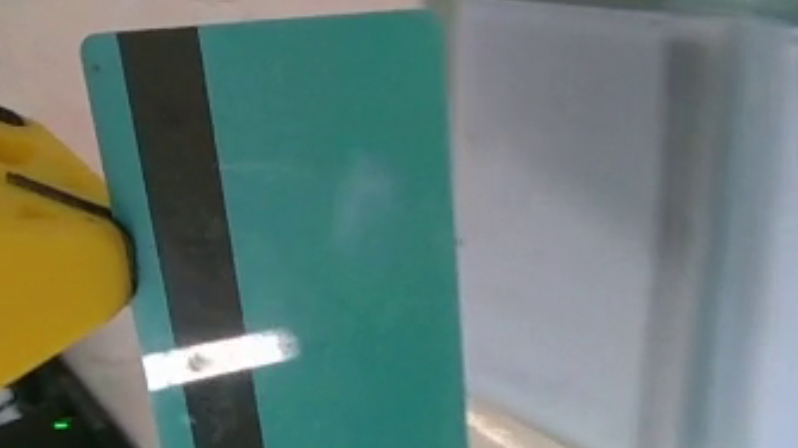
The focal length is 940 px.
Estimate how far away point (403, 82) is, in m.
0.13
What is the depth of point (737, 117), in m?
0.16
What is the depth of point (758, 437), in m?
0.17
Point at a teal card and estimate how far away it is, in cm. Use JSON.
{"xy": [272, 148], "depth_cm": 14.0}
